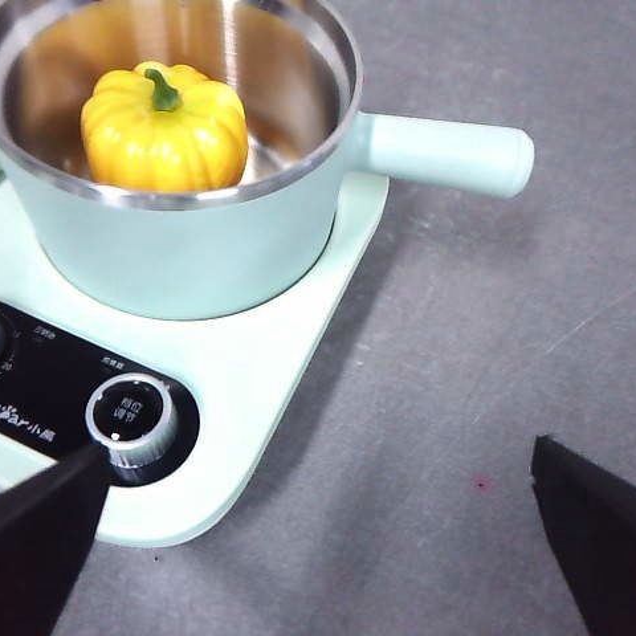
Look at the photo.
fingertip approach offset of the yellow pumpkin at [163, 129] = 7 inches
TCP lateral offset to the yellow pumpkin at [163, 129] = 3 inches left
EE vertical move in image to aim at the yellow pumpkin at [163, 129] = up
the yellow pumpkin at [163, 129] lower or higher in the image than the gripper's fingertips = higher
